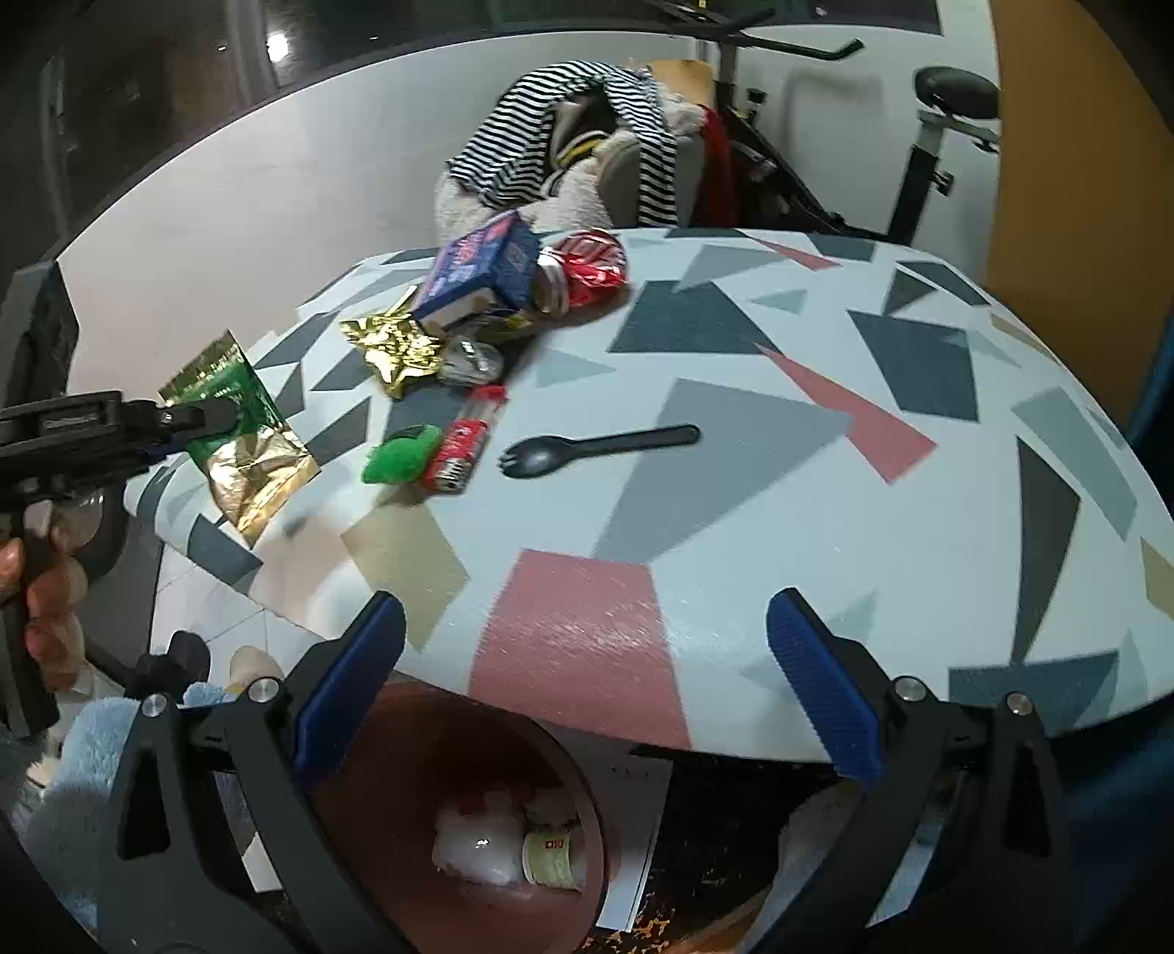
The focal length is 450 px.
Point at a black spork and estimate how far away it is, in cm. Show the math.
Pixel: (598, 448)
Opposite edges: (498, 465), (692, 424)
Span in the image = √((692 - 498)² + (465 - 424)²) = 198 px
Physical span ≈ 10.4 cm
Depth = focal length × physical span / span in the image = 450 × 10.4 / 198 = 23.6 cm
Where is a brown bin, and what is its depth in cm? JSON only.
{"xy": [572, 771], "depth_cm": 24.7}
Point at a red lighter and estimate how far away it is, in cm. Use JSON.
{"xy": [462, 448], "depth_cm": 23.4}
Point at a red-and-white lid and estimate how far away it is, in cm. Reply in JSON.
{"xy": [594, 268], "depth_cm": 35.1}
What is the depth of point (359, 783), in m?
0.306
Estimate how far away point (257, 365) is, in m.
0.441
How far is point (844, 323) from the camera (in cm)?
29.6
